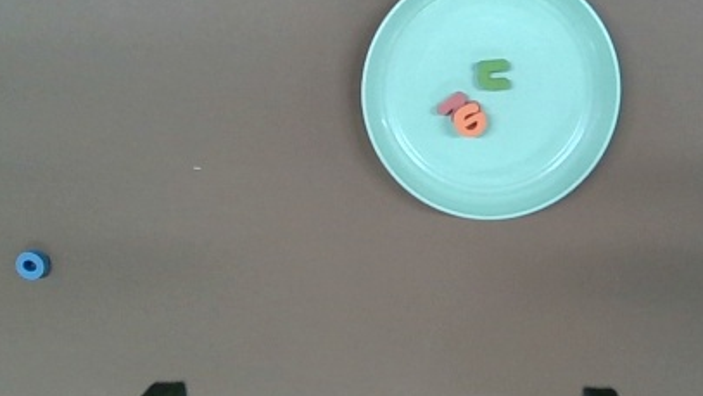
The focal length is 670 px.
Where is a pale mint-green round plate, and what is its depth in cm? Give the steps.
Pixel: (477, 12)
Opposite edges: (361, 90), (619, 90)
Span in the image = 619 - 361 = 258 px
Physical span: about 19.7 cm
Distance from the camera = focal length * physical span / span in the image = 670 * 19.7 / 258 = 51.2 cm
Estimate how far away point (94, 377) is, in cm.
60.2
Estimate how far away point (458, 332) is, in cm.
58.3
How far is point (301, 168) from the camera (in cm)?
55.5
